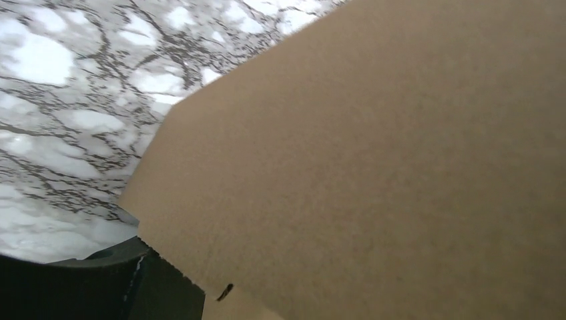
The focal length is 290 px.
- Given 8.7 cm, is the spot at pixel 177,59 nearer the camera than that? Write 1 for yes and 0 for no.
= 0
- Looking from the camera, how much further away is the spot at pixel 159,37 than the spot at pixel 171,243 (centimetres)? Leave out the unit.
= 7.1
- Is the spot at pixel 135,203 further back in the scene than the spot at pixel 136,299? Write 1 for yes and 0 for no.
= 1
